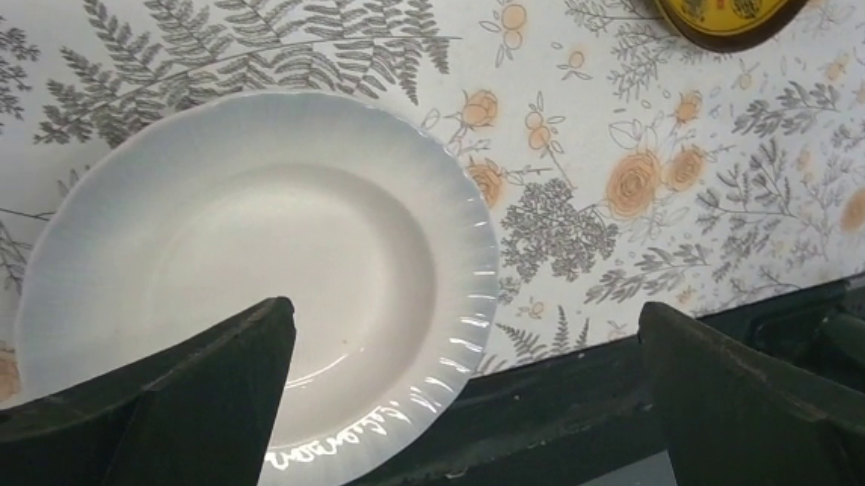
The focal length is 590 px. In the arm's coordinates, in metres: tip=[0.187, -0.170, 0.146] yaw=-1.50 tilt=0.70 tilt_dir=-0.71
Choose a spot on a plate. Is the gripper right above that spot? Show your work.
Plate: at (317, 199)
Going straight down, the gripper lands at: (323, 191)
Offset right in the picture ≈ -0.001 m
Offset up in the picture ≈ -0.005 m
Picture right, in the arm's axes = (cos(yaw), sin(yaw)) = (cos(-1.50), sin(-1.50)) = (0.071, -0.997)
Picture up, in the arm's axes = (-sin(yaw), cos(yaw)) = (0.997, 0.071)
Move = offset right × picture right + offset up × picture up = -0.001 × (0.071, -0.997) + (-0.005) × (0.997, 0.071) = (-0.005, 0.001) m
Goal = tip + move = (0.187, -0.170) + (-0.005, 0.001) = (0.182, -0.169) m
Length of the move = √((-0.005)² + 0.001²) = 0.005 m
Lined up (within 0.02 m)? 0.005 < 0.02, so yes
